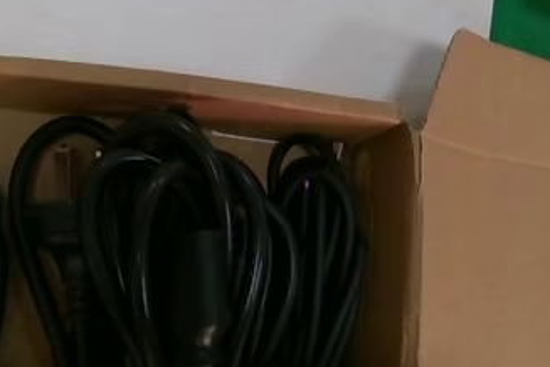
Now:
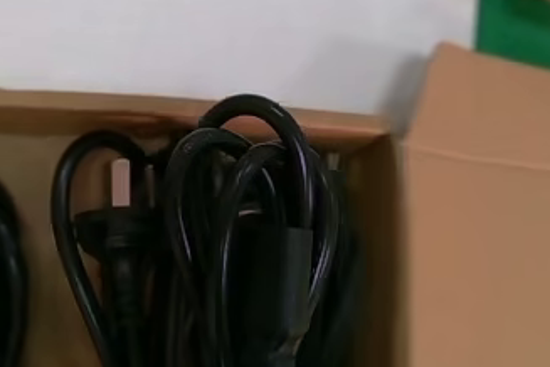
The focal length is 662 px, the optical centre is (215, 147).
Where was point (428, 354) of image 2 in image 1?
[434, 360]
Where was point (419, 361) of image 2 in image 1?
out of view
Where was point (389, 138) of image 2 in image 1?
[404, 128]
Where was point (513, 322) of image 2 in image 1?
[522, 329]
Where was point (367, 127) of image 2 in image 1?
[381, 115]
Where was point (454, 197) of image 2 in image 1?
[468, 195]
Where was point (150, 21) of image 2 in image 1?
out of view
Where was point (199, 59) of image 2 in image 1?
[201, 37]
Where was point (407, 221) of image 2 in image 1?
[419, 217]
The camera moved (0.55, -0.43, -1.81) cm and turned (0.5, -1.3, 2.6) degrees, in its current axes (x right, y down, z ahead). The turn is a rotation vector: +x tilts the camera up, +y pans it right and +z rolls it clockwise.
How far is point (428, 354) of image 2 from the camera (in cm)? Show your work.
Same point in image 1: (434, 360)
Lens distortion: small
Without the rotation = (434, 360) rotated by (-0.5, 1.3, -2.6) degrees = (461, 358)
Parallax in x = 461 − 428 = 33 px
Pixels from centre = 461 − 215 = 246 px
Depth = (focal length × move right − pixels from centre × move ahead) / parallax = (662 × 0.55 − 246 × (-1.81)) / 33 = (364.1 − (-445.26)) / 33 = 809.36 / 33 = 24.5 cm
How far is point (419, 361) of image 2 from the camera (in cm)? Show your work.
Same point in image 1: out of view, so can't triangulate
Depth ≈ 23.8 cm
